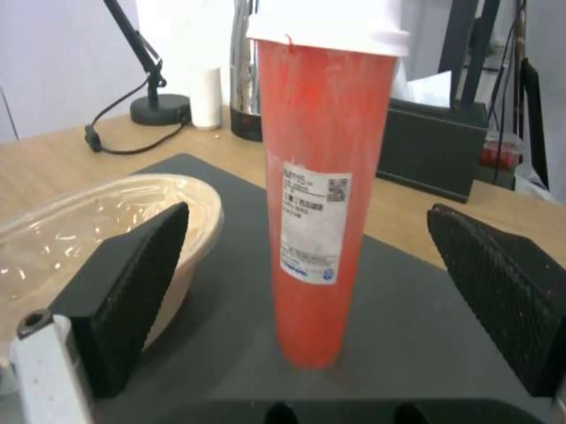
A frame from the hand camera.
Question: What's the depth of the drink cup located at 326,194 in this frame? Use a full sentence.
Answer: The distance between the lens and the drink cup located at 326,194 is 15.7 centimeters.

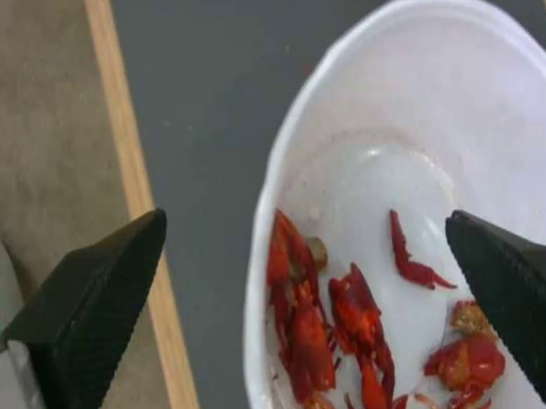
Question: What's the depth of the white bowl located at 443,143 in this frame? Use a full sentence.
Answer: The distance between the lens and the white bowl located at 443,143 is 24.0 centimeters.

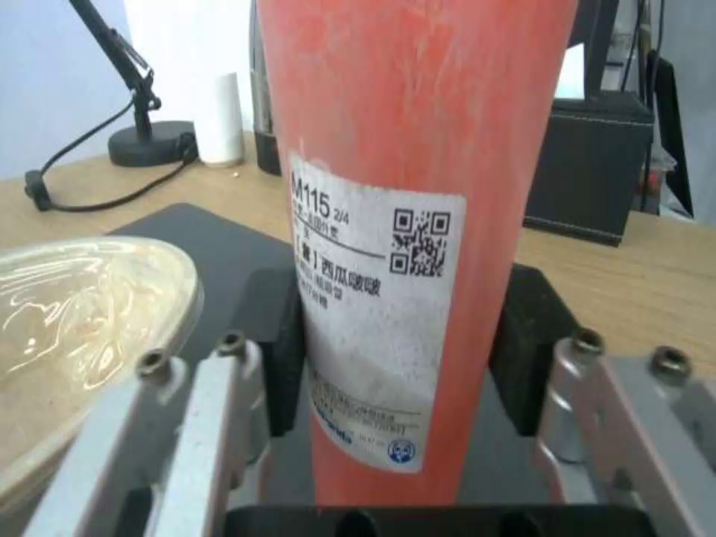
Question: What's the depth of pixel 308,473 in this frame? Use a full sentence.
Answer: The distance between the lens and pixel 308,473 is 17.7 centimeters.

